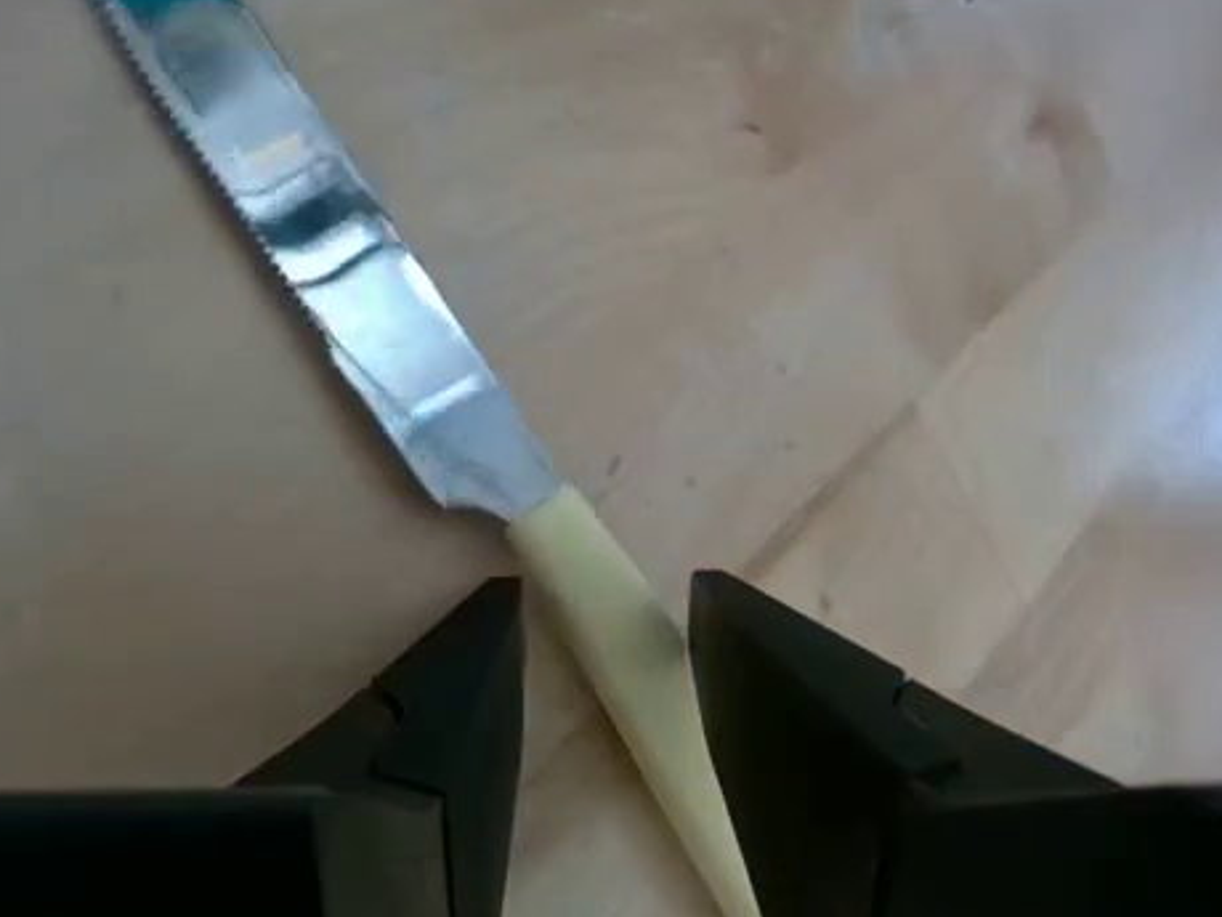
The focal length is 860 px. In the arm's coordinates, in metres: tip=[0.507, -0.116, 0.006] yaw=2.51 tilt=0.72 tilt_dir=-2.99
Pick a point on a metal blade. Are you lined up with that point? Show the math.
Metal blade: pixel (325, 245)
Going straight down, the gripper lands at: (592, 602)
Offset right in the picture ~ -0.035 m
Offset up in the picture ~ 0.043 m
Picture right, in the arm's axes = (cos(yaw), sin(yaw)) = (cos(2.51), sin(2.51)) = (-0.807, 0.590)
Picture up, in the arm's axes = (-sin(yaw), cos(yaw)) = (-0.590, -0.807)
Move = offset right * picture right + offset up * picture up = -0.035 * (-0.807, 0.590) + 0.043 * (-0.590, -0.807) = (0.003, -0.055) m
Goal = tip + move = (0.507, -0.116) + (0.003, -0.055) = (0.510, -0.171) m
Length of the move = sqrt(0.003**2 + (-0.055)**2) = 0.055 m
Lined up (within 0.02 m)? 0.055 >= 0.02, so no
